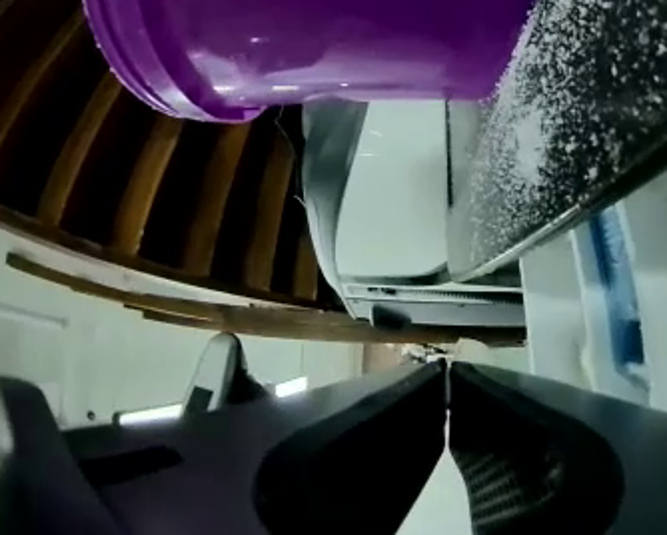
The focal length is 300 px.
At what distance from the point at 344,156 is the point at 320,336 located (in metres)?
1.239

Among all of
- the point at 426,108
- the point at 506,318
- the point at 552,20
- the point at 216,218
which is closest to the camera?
the point at 552,20

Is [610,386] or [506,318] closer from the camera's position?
[610,386]

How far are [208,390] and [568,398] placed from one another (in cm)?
26.3

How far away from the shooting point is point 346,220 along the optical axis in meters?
0.487

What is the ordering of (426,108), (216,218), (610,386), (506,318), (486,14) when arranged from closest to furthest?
(486,14) → (610,386) → (426,108) → (506,318) → (216,218)

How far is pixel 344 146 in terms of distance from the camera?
44.5 cm

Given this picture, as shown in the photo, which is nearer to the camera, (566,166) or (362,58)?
(566,166)

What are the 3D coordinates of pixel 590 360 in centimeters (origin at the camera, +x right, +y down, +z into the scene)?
(12.2, 5.3, 11.3)

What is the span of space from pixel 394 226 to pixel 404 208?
3.9 centimetres

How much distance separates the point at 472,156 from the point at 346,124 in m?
0.339

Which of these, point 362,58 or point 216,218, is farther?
point 216,218

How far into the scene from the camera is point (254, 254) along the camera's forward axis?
145.1 cm

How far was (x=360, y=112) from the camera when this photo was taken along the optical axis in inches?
17.57

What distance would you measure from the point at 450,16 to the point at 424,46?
0.66 inches

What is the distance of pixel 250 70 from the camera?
122 mm

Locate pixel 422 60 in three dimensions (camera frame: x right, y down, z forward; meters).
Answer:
(0.031, -0.084, 0.102)

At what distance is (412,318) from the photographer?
0.788 m

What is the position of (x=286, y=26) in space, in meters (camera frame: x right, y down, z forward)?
(-0.024, -0.087, 0.097)

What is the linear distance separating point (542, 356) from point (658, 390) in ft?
0.313

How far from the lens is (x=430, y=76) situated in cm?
11.1

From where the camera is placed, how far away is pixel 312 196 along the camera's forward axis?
19.95 inches

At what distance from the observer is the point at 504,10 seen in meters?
0.070
